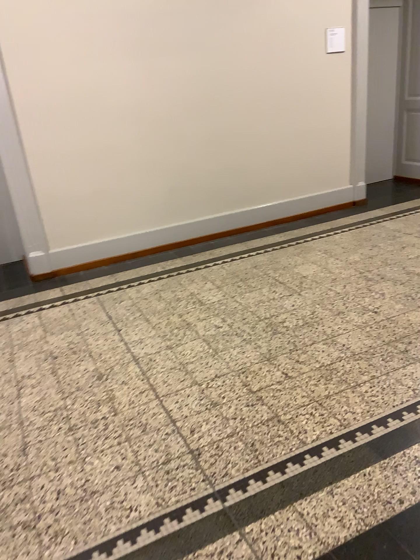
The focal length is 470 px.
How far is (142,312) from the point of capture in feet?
10.1

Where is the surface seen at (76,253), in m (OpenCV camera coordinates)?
(-1.13, -0.17, 3.97)

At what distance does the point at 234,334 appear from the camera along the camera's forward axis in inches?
106

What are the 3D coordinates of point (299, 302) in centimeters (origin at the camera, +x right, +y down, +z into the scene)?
(59, 18, 302)

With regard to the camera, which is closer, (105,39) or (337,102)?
(105,39)

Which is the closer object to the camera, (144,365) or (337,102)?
(144,365)

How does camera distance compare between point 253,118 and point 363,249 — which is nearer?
point 363,249

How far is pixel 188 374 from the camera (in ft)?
7.79

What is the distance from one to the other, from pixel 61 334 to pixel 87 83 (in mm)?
2000

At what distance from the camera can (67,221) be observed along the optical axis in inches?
153

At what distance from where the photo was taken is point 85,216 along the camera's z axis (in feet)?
12.9

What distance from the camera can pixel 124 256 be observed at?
415cm

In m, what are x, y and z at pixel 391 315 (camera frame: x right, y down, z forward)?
(1.07, 0.24, 2.74)

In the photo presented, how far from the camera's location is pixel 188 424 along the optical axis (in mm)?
2014

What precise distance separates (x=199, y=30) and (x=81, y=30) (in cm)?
98

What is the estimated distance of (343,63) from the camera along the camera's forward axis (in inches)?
179

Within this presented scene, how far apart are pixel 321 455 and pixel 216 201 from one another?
119 inches

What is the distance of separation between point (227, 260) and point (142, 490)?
2369 millimetres

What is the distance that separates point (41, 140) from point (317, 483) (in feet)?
10.3

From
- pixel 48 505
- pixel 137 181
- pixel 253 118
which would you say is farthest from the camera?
pixel 253 118

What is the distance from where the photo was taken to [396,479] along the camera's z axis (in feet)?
5.37

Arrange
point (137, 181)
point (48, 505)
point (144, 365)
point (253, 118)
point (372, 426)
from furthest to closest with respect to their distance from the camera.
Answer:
point (253, 118) > point (137, 181) > point (144, 365) > point (372, 426) > point (48, 505)

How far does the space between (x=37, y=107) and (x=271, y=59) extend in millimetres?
2109
